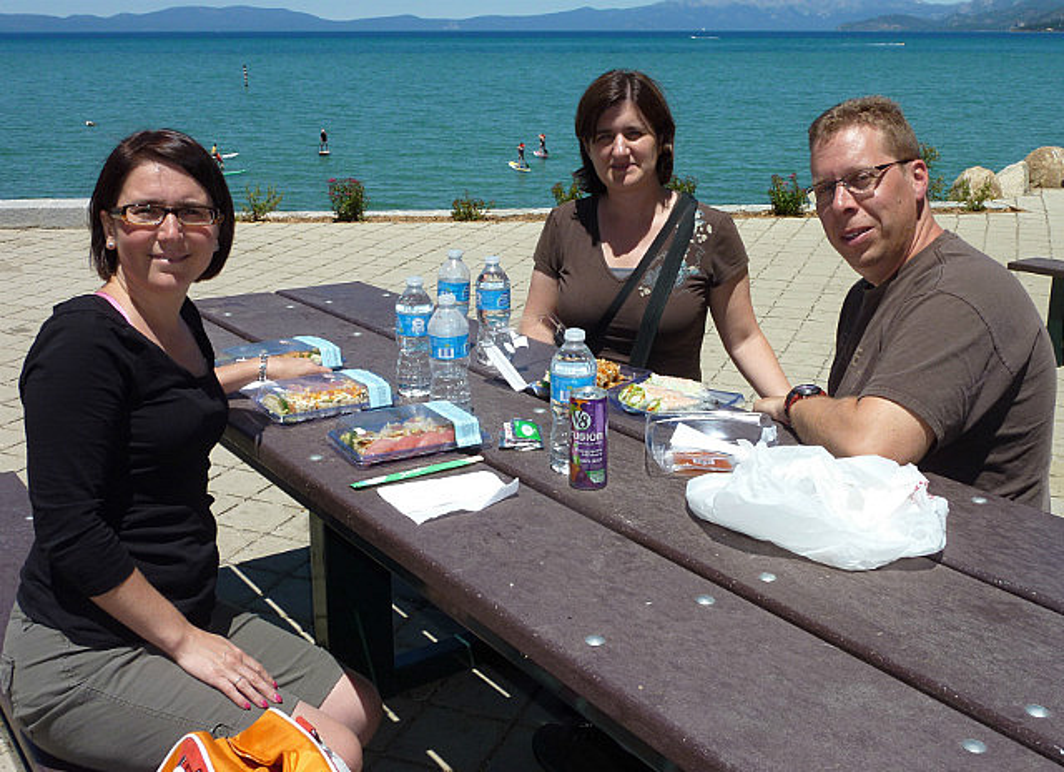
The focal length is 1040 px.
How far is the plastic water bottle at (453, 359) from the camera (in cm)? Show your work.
Edge pixels: (448, 293), (452, 404)
Actual size ≈ 33.5 cm
Apparent size = sqrt((452 - 448)^2 + (404 - 293)^2) = 111 px
Distance from the camera = focal length * actual size / apparent size = 1040 * 33.5 / 111 = 313.9 cm
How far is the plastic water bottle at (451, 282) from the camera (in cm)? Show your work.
Edge pixels: (462, 251), (462, 313)
Actual size ≈ 22.0 cm
Apparent size = 313 - 251 = 62 px
Distance from the camera = focal length * actual size / apparent size = 1040 * 22.0 / 62 = 369.0 cm
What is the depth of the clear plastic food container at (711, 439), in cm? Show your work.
Edge pixels: (644, 447), (777, 439)
Actual size ≈ 34.4 cm
Apparent size = sqrt((777 - 644)^2 + (447 - 439)^2) = 133 px
Distance from the camera = focal length * actual size / apparent size = 1040 * 34.4 / 133 = 269.0 cm
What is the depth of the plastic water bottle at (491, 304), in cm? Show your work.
Edge pixels: (488, 255), (488, 366)
Actual size ≈ 39.3 cm
Apparent size = 366 - 255 = 111 px
Distance from the camera = focal length * actual size / apparent size = 1040 * 39.3 / 111 = 368.2 cm
